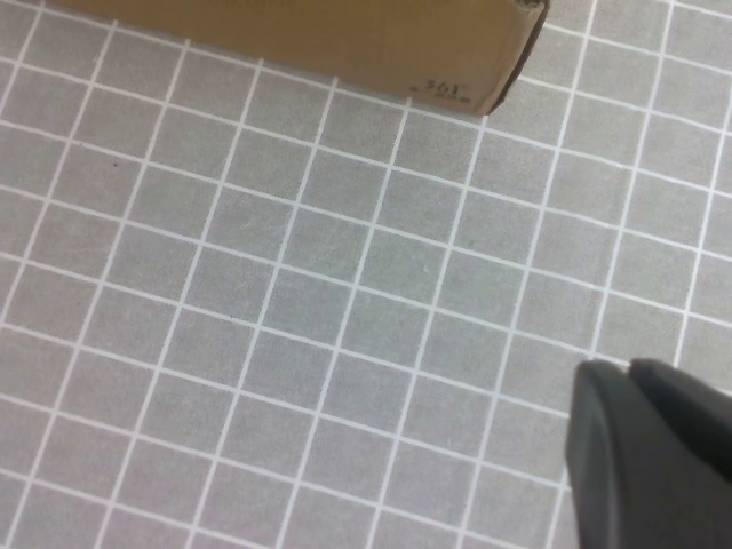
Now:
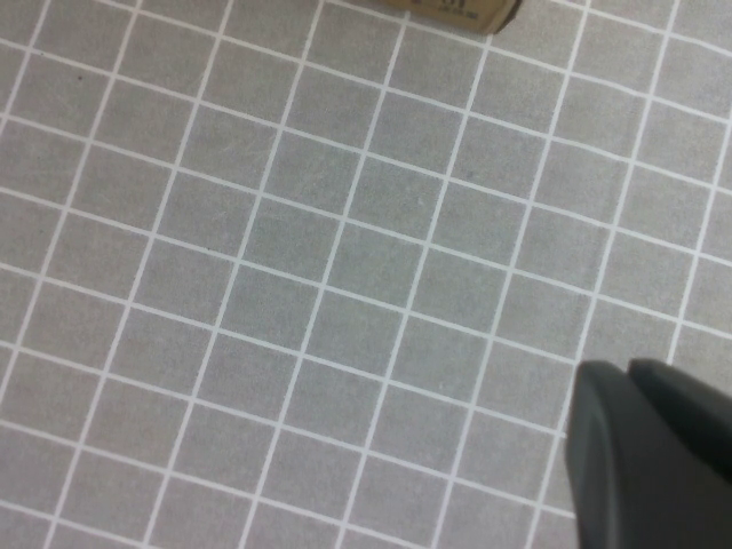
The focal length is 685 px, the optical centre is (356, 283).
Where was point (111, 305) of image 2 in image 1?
[141, 371]
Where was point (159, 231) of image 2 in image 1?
[186, 301]
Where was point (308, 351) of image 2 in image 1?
[323, 410]
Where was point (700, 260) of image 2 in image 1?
[689, 318]
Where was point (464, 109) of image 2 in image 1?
[463, 184]
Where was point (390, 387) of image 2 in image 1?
[401, 443]
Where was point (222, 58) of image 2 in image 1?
[243, 145]
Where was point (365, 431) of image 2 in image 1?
[379, 487]
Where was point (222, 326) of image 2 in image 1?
[243, 388]
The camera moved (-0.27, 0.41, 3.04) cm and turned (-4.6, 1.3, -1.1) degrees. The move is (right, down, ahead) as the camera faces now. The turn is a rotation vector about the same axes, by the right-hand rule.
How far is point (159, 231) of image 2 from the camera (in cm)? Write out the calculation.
Match in image 1: (186, 301)
Lens distortion: small
With the camera's turn undone = (186, 301) rotated by (4.6, -1.3, 1.1) degrees = (169, 242)
Disparity in y = 242 - 231 = 11 px
Pixels from centre = 242 - 283 = -41 px
Depth = (focal length · move down - pixels from centre · move ahead) / disparity = (685 · 0.41 - (-41) · 3.04) / 11 = (280.85 - (-124.64)) / 11 = 405.49 / 11 = 36.9 cm
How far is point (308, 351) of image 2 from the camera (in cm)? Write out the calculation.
Match in image 1: (323, 410)
Lens distortion: small
With the camera's turn undone = (323, 410) rotated by (4.6, -1.3, 1.1) degrees = (306, 353)
Disparity in x = 306 - 308 = -2 px, too small to triangulate
Depth by eye ≈ 37.3 cm
